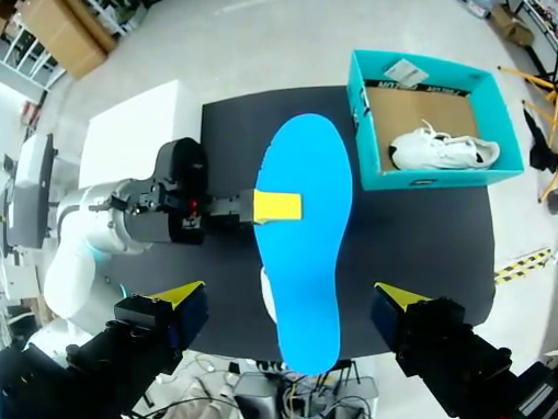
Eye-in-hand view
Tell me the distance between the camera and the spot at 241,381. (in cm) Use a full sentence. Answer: The estimated depth of the spot at 241,381 from the camera is 104.9 cm.
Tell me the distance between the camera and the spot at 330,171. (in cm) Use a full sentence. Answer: The estimated depth of the spot at 330,171 from the camera is 19.8 cm.
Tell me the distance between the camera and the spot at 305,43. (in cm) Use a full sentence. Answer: The estimated depth of the spot at 305,43 from the camera is 143.9 cm.
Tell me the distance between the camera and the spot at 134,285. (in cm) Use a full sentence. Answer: The estimated depth of the spot at 134,285 from the camera is 59.8 cm.
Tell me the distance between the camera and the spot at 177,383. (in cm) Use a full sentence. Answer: The estimated depth of the spot at 177,383 from the camera is 132.4 cm.
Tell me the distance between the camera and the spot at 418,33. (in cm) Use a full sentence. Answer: The estimated depth of the spot at 418,33 from the camera is 128.7 cm.
